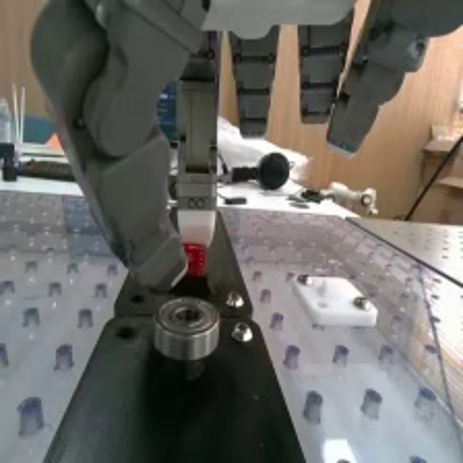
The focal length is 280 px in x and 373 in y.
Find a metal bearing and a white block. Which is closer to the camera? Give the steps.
Metal bearing: at (187, 329), depth ~ 9.4 cm
White block: at (337, 302), depth ~ 16.2 cm
Compare the depths: 9.4 < 16.2
Closer to the camera: metal bearing
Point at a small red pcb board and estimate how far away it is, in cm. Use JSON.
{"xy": [197, 261], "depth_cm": 15.2}
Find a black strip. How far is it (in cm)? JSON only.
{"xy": [176, 414], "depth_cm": 8.7}
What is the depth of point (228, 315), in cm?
13.8
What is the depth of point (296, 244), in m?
0.274
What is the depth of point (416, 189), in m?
2.936
